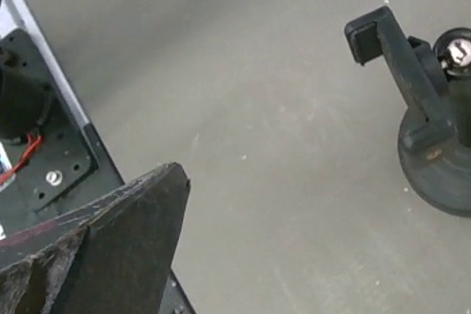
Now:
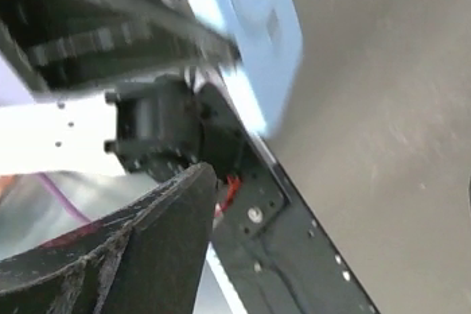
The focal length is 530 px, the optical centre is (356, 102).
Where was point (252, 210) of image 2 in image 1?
[51, 173]
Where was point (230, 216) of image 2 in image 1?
[24, 178]
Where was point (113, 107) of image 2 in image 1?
out of view
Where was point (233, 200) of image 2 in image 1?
[30, 160]
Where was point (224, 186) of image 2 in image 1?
[21, 145]
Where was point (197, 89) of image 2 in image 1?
[1, 33]
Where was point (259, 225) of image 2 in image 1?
[57, 190]
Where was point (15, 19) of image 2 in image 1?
moved
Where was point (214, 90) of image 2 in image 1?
[28, 41]
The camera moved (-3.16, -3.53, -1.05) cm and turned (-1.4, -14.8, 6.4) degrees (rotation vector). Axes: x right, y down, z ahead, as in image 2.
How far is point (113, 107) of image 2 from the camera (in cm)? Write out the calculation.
Match in image 1: out of view, so can't triangulate
Estimated depth ~ 46.9 cm
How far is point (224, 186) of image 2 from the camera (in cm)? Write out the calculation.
Match in image 1: (21, 145)
Lens distortion: too large to triangulate
Estimated depth ~ 57.2 cm
